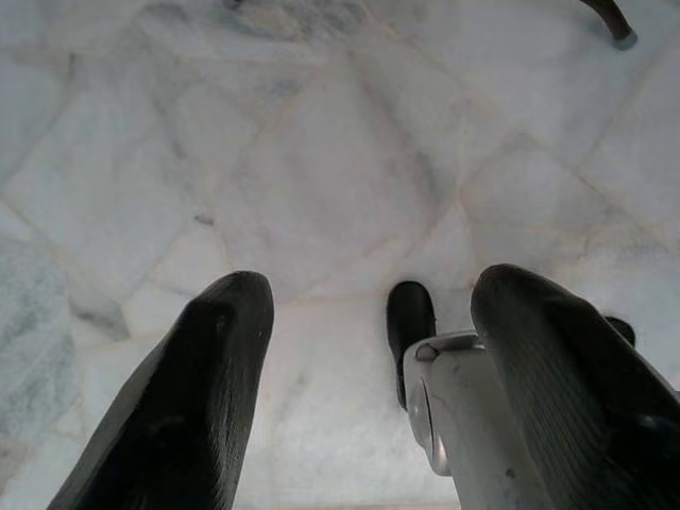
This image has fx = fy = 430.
How much distance separates the camera from the spot at pixel (x=431, y=284)? I need it in millimeters.

671 millimeters

The spot at pixel (x=339, y=388) is how far from the camera? I need it in millimeters.

679 millimeters

need distance the spot at pixel (x=108, y=357) to the spot at pixel (x=447, y=274)
I need it in millimeters.

574 millimeters

Tell me how far it is between the spot at pixel (x=431, y=284) and the spot at pixel (x=339, y=388). I need it in millimeters.

218 millimeters

